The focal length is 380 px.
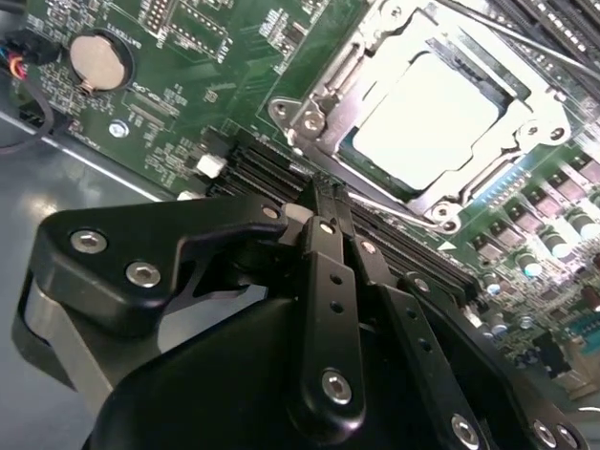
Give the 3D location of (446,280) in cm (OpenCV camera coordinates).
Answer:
(7.5, 2.8, 19.4)

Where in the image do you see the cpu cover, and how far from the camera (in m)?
(323,96), 0.141 m

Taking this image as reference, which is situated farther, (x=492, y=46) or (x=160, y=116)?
(x=160, y=116)

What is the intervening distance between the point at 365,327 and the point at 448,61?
0.098 meters

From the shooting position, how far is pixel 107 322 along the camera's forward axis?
6.7 cm

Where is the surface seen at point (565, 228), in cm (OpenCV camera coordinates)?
(12.1, 0.2, 17.3)

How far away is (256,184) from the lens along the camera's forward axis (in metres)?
0.168

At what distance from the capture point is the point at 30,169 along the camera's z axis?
14.3 centimetres

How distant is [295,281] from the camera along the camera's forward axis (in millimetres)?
97

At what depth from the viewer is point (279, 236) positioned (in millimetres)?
111

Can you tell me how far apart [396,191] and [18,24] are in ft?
0.561

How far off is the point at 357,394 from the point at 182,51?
13.2 centimetres

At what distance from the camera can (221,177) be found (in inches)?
6.19

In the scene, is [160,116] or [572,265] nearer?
[160,116]

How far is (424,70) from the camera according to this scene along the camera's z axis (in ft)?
0.428

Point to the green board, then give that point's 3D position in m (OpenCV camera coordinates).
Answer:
[214,62], at (-0.032, -0.061, 0.141)

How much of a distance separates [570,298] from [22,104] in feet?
0.895

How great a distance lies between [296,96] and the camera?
147 mm

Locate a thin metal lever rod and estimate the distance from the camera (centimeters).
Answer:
[552,54], 13.1 centimeters

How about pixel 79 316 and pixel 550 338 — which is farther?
pixel 550 338
